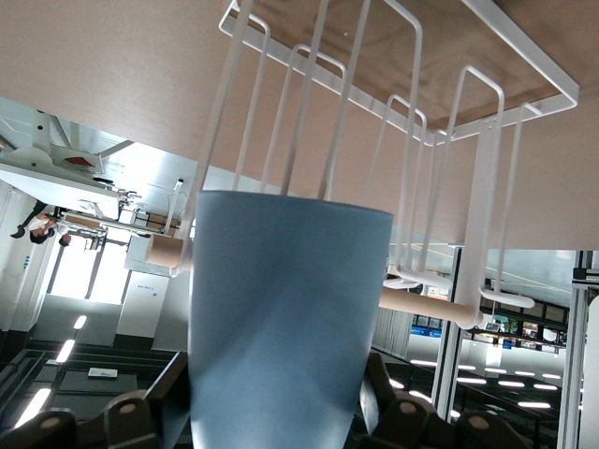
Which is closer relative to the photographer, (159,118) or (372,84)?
(372,84)

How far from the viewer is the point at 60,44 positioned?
334 mm

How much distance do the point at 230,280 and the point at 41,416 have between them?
6.5 cm

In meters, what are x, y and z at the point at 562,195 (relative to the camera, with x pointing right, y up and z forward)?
(0.331, 0.042, 0.457)

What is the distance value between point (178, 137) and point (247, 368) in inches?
18.96

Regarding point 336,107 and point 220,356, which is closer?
point 220,356

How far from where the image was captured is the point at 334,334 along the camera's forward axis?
4.43 inches

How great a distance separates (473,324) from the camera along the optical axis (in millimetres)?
268

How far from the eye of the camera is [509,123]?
0.958ft

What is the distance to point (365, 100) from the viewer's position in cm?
31.3

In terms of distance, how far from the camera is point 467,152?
0.39m

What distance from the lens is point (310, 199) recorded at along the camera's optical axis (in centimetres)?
10.2

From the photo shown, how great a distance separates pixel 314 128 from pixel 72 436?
14.13 inches

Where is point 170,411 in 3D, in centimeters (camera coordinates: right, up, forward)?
(-4.5, -6.3, 12.3)

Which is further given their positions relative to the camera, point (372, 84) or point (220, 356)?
point (372, 84)

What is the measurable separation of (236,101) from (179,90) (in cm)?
6.2

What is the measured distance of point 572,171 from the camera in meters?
0.39

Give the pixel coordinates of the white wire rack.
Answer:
(487,225)
